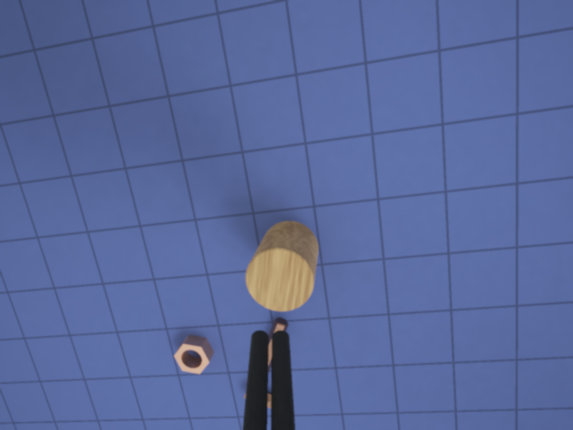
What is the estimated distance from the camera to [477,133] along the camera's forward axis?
0.160 m

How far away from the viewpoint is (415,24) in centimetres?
15.2

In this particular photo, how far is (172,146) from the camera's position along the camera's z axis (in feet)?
0.584

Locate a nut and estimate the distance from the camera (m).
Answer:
[190, 360], 0.205 m

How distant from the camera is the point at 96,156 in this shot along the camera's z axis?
184mm

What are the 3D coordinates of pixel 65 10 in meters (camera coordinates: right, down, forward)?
(-0.094, -0.087, 0.168)

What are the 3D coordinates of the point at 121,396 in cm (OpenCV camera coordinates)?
(-9.3, 10.2, 22.2)

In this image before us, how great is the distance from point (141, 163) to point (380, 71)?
0.369ft

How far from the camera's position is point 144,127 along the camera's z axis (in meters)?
0.177

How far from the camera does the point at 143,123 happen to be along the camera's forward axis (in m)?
0.177

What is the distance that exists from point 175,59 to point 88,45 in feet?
0.128

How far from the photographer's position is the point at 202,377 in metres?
0.211

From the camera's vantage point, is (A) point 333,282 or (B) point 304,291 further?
(A) point 333,282

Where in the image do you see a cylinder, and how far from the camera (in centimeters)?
(283, 267), 14.8 centimeters

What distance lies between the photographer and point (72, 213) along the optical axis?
194 millimetres

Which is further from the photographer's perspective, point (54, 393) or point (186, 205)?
point (54, 393)

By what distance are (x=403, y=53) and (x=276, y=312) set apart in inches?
5.07

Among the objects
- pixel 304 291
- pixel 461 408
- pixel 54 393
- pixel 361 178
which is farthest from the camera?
pixel 54 393

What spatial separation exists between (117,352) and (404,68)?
20.0 centimetres
